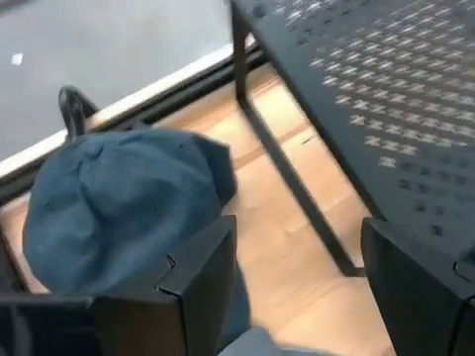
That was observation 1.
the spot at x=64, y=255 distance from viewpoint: 0.275 m.
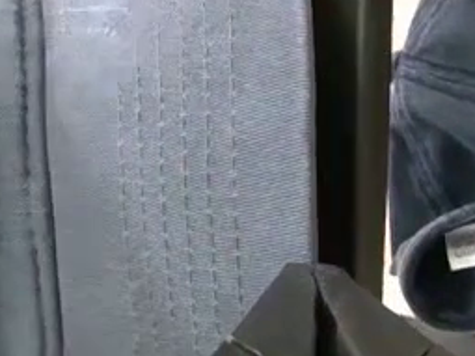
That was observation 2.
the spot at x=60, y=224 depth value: 0.165 m.
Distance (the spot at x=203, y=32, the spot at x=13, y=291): 0.087 m.
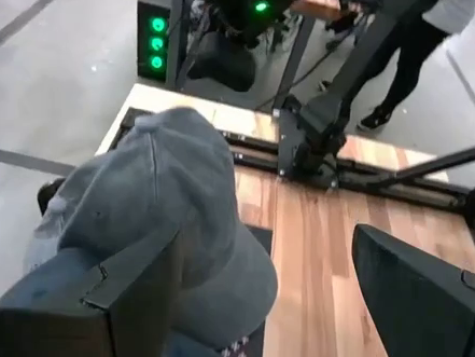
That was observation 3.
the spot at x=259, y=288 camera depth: 0.340 m.
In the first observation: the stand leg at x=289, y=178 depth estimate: 0.356 m.
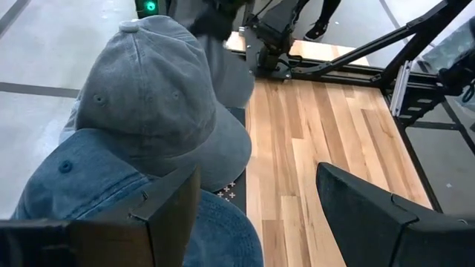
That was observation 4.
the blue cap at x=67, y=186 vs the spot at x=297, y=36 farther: The spot at x=297, y=36.
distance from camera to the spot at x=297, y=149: 0.576 m.
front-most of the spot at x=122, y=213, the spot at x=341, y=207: The spot at x=122, y=213.
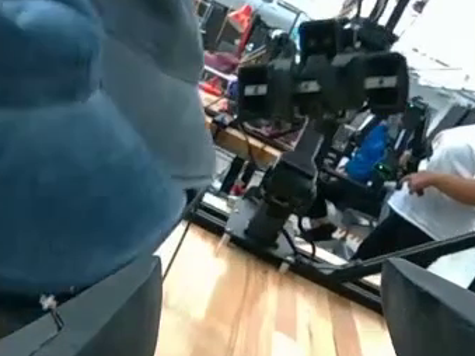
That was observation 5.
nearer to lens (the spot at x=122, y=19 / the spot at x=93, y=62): The spot at x=93, y=62.
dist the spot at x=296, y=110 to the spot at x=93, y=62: 0.304 m.
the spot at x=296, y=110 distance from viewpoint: 0.509 m.
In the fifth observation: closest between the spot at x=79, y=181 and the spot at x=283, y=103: The spot at x=79, y=181.
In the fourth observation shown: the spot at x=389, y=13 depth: 2.803 m.
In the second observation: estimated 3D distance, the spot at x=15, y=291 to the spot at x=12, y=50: 0.065 m.
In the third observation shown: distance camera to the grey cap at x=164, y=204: 0.224 m.
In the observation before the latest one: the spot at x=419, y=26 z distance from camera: 0.575 m.
